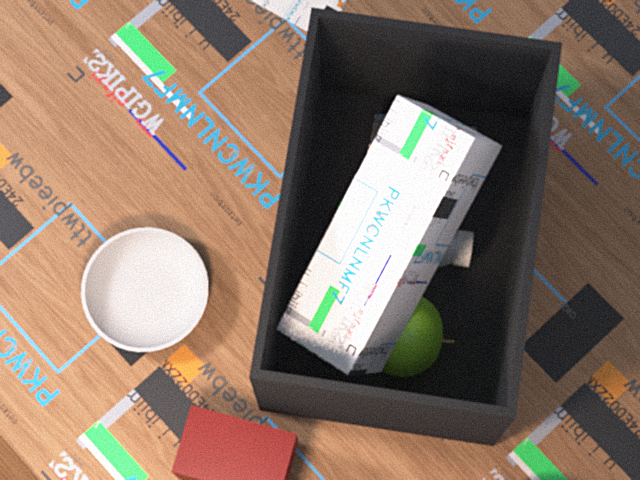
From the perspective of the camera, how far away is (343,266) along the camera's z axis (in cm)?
121.3

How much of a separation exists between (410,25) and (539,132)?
13.2 centimetres

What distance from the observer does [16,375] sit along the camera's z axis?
1.34m

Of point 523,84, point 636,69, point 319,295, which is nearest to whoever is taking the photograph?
point 319,295

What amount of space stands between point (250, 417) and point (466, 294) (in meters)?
0.21

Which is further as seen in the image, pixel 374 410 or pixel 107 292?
pixel 107 292

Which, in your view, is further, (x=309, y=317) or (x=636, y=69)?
(x=636, y=69)

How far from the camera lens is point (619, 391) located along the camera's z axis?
1329mm

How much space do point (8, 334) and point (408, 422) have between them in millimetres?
357

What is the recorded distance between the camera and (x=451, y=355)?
1.33m

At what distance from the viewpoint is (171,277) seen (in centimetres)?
135.3

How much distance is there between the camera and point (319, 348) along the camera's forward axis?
1.22 meters

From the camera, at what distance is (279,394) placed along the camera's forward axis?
1221 mm

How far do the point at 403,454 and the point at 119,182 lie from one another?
0.34 meters

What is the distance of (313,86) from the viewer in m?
1.30

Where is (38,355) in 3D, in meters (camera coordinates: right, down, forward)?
(-0.242, 0.099, 1.341)

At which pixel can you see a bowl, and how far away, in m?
(144, 289), 1.351 m

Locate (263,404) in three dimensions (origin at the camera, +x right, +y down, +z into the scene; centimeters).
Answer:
(-4.7, 13.6, 128.9)
